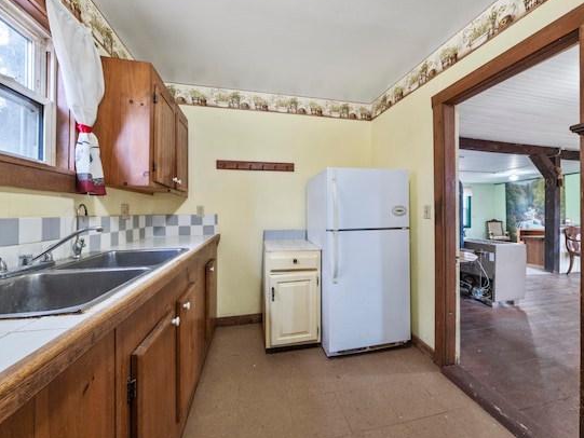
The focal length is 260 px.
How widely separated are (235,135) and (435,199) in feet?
6.33

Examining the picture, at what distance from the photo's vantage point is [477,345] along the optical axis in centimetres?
207

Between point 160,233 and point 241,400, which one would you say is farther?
point 160,233

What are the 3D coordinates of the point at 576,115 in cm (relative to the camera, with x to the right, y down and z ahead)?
(304, -110, 251)

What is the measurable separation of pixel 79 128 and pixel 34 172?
0.35 meters

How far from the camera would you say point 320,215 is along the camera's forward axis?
214 centimetres

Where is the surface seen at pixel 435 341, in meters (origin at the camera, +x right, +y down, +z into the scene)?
(1.07, 0.90, 1.84)

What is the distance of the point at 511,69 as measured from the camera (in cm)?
132

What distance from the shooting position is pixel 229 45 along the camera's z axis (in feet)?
6.27

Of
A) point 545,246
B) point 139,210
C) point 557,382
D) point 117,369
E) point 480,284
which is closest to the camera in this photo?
point 117,369

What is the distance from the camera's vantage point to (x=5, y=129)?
3.73ft

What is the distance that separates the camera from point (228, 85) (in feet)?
8.21

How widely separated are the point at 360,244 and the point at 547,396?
144cm

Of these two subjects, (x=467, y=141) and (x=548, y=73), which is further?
(x=467, y=141)

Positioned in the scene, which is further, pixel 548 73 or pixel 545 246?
pixel 545 246

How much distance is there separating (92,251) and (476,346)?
9.43ft

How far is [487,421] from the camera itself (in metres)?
1.34

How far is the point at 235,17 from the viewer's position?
5.34ft

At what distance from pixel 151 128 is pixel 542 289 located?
516cm

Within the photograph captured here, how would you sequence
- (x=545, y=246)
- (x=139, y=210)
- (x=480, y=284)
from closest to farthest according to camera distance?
(x=139, y=210) → (x=480, y=284) → (x=545, y=246)

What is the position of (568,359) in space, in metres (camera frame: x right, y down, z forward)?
(2.09, 1.06, 1.81)

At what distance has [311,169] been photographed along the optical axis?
9.00ft

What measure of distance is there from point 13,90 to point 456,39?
96.0 inches
